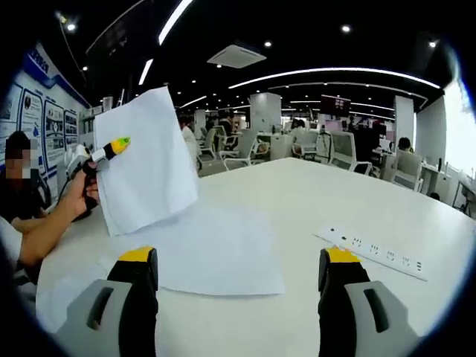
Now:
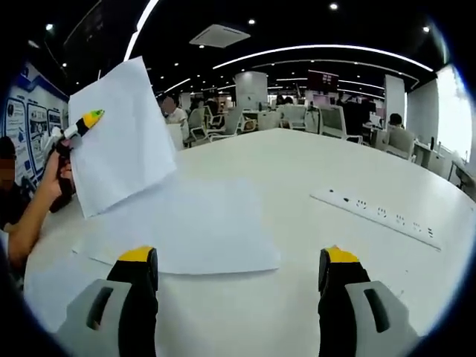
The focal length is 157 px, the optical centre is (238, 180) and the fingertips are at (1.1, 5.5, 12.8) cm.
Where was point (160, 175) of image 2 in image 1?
[183, 205]
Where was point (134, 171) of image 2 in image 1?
[159, 199]
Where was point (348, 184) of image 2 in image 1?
[351, 220]
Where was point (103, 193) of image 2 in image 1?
[129, 215]
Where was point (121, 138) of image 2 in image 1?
[149, 169]
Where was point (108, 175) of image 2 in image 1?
[135, 200]
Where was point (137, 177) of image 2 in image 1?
[162, 204]
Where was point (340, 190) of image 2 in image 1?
[341, 228]
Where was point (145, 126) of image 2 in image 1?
[170, 157]
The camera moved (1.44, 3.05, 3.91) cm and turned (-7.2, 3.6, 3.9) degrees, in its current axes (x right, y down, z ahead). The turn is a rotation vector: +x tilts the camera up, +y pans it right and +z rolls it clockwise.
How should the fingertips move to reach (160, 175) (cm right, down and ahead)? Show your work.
Same point in image 1: (183, 205)
Lens distortion: too large to triangulate
Estimated depth ≈ 24.8 cm
Right of the camera ≈ -13.5 cm
Down from the camera ≈ -0.8 cm
Offset = (right, down, depth) - fingertips = (-13.5, -0.8, 24.8) - (1.1, 5.5, 12.8) = (-14.6, -6.3, 12.0) cm
If I closed now, would that point be between the fingertips? no
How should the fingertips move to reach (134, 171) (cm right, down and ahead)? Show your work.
Same point in image 1: (159, 199)
Lens distortion: too large to triangulate
Estimated depth ≈ 22.4 cm
Right of the camera ≈ -17.5 cm
Down from the camera ≈ -1.6 cm
Offset = (right, down, depth) - fingertips = (-17.5, -1.6, 22.4) - (1.1, 5.5, 12.8) = (-18.6, -7.1, 9.6) cm
If I closed now, would that point be between the fingertips? no
